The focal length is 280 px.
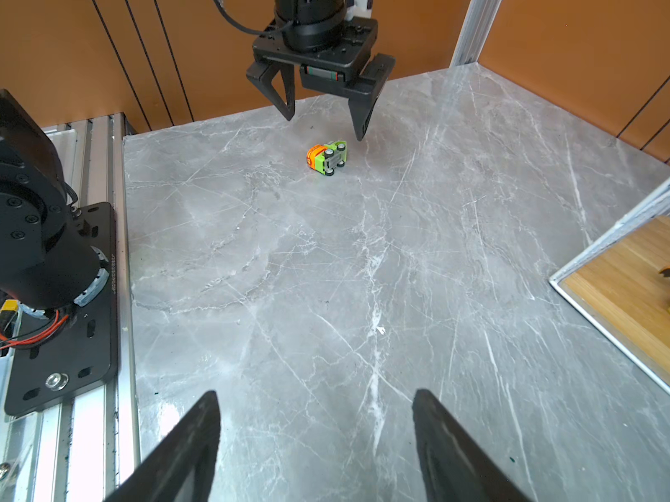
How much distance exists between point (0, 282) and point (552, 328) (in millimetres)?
441

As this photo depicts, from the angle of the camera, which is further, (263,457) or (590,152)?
(590,152)

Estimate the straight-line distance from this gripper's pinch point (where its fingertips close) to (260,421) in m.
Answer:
0.138

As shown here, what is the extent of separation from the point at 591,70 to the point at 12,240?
0.779m

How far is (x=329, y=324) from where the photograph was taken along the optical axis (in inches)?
9.93

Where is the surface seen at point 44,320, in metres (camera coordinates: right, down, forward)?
(-0.245, 0.055, 0.223)

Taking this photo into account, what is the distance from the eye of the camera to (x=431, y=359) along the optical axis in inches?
9.53

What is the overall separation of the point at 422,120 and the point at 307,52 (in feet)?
0.945

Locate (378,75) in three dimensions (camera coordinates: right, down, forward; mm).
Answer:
(39, -149, 254)

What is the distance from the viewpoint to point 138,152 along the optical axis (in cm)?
37.7

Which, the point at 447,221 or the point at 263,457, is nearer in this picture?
the point at 263,457

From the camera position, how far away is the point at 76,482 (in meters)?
0.178

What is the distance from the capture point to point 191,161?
0.372 meters

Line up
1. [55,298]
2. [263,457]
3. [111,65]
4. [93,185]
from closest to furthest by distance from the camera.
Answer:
[263,457], [55,298], [93,185], [111,65]

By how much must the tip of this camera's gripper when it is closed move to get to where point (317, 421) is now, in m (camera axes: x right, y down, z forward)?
(-0.006, 0.069, 0.114)

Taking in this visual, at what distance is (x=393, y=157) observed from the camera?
40.4cm

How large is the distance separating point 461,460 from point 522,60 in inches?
29.45

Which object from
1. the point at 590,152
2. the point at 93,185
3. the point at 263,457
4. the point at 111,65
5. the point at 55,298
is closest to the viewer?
the point at 263,457

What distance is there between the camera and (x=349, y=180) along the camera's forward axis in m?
0.369

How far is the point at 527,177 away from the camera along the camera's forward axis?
0.397 meters

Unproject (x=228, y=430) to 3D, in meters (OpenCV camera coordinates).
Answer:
(-0.076, 0.120, 0.201)

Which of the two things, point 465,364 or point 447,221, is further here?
point 447,221

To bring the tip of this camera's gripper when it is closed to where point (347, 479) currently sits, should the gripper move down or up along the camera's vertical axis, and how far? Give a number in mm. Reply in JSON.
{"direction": "down", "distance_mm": 93}

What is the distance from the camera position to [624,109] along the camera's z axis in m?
0.487

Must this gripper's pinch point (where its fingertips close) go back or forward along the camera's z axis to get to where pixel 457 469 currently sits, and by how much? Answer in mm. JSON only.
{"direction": "back", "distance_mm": 26}

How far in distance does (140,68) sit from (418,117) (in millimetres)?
446

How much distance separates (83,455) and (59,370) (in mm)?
63
